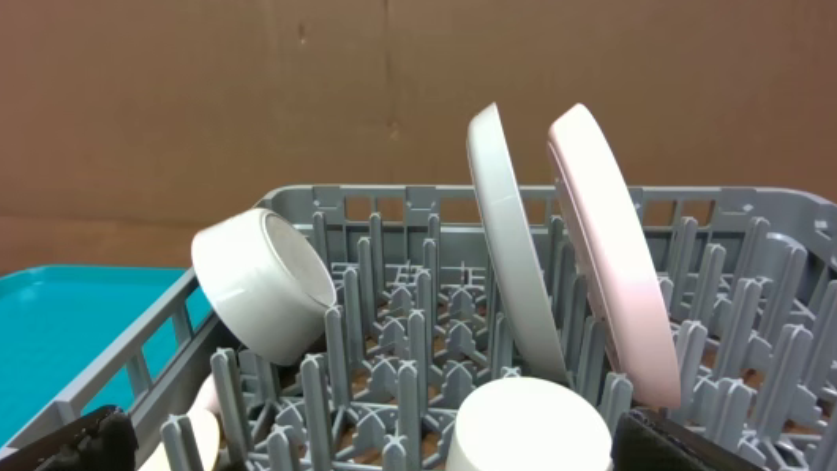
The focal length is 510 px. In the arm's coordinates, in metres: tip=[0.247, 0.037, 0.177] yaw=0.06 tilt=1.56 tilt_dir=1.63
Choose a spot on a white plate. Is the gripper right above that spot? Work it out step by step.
White plate: at (501, 209)
Going straight down, the gripper lands: below the image
Gap right in the image: about 0.064 m
Gap up in the image: about 0.172 m
Image right, in the arm's axes = (cos(yaw), sin(yaw)) = (cos(0.06), sin(0.06)) = (0.998, 0.060)
Image up, in the arm's axes = (-sin(yaw), cos(yaw)) = (-0.060, 0.998)
Move = gap right * image right + gap up * image up = 0.064 * (0.998, 0.060) + 0.172 * (-0.060, 0.998) = (0.054, 0.175) m
New position = tip + move = (0.247, 0.037) + (0.054, 0.175) = (0.301, 0.212) m
Distance to move = sqrt(0.054^2 + 0.175^2) = 0.183 m
Lined up (within 0.02 m)? 0.183 >= 0.02, so no
